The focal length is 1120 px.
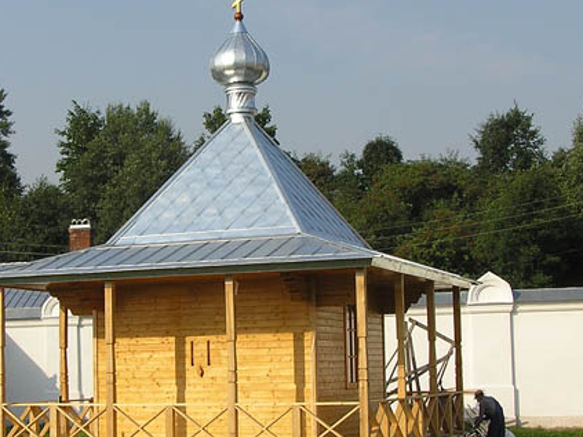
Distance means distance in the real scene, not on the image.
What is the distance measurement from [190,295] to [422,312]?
1034cm

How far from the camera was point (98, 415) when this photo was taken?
15.5 metres

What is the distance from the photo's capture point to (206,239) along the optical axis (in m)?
16.1

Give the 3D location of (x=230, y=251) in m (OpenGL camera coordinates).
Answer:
(-0.81, -0.44, -14.94)

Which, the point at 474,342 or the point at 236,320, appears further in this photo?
the point at 474,342

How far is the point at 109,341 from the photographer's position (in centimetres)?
1480

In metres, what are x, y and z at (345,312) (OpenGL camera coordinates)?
(0.78, -1.37, -16.56)

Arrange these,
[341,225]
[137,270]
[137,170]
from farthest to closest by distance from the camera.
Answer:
[137,170], [341,225], [137,270]

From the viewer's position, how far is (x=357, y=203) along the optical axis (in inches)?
1964

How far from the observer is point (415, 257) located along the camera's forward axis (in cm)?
4545

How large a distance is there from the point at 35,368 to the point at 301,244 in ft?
51.5

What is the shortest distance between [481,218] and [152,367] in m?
31.5

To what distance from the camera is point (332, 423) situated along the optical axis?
1567 centimetres

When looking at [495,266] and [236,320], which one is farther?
[495,266]

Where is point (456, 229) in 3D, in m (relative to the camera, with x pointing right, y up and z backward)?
(6.61, -0.44, -45.63)

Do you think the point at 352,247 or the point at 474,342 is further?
the point at 474,342

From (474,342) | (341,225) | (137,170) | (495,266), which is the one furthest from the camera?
(137,170)

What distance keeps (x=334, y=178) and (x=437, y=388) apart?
120 feet

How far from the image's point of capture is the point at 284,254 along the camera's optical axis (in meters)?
14.3

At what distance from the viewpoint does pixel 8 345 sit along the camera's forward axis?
28.8 m

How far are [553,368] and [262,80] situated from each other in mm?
9634

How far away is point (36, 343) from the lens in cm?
2846

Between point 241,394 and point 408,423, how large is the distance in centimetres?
232
